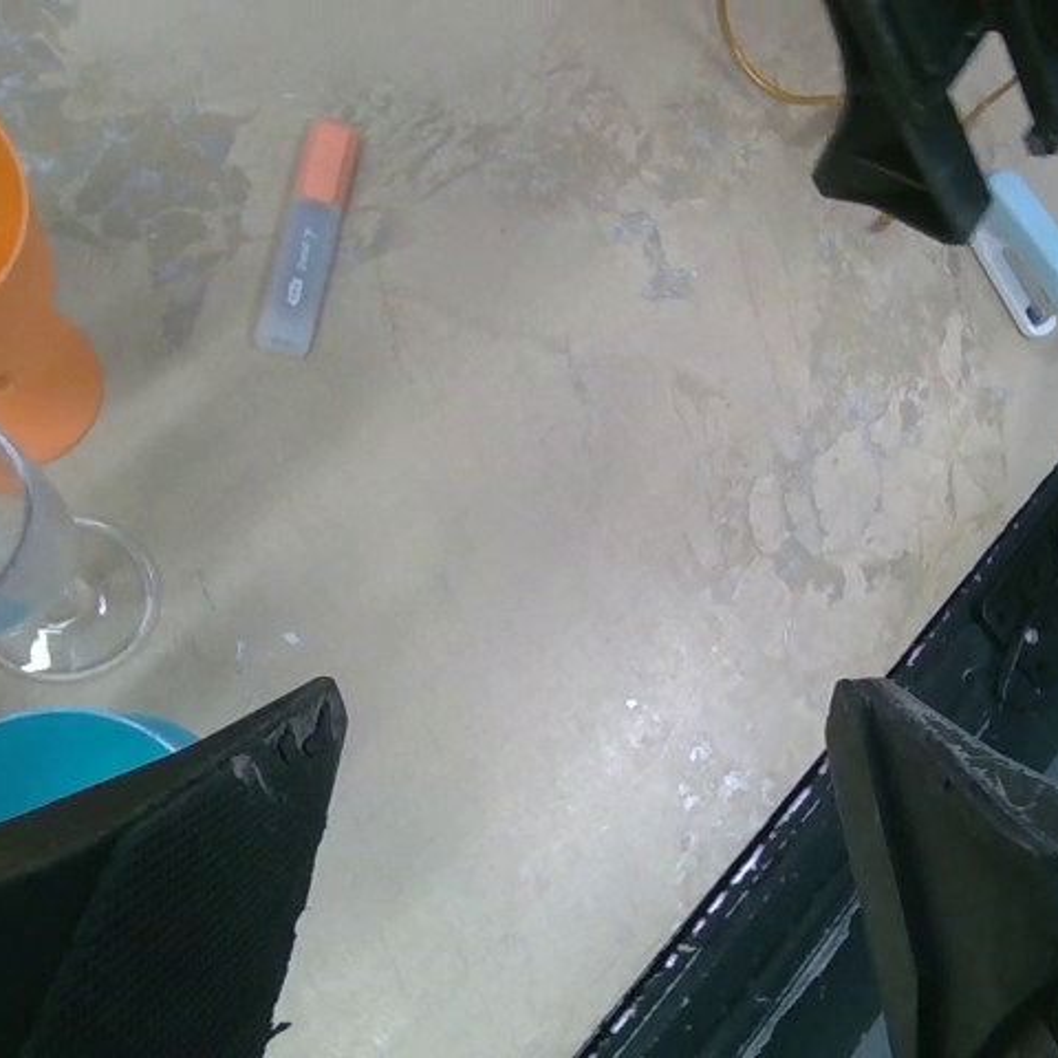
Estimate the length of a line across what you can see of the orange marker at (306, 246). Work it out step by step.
Actual size ≈ 11.3 cm
Opposite edges: (279, 351), (338, 125)
Apparent size = √((338 − 279)² + (351 − 125)²) = 234 px
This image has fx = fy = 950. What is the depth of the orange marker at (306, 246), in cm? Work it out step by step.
Distance = focal length × actual size / apparent size = 950 × 11.3 / 234 = 45.9 cm
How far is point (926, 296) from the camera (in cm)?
59.5
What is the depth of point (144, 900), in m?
0.090
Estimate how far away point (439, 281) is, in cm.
47.2
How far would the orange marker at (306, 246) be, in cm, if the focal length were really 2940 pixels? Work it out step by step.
Distance = focal length × actual size / apparent size = 2940 × 11.3 / 234 = 142.0 cm
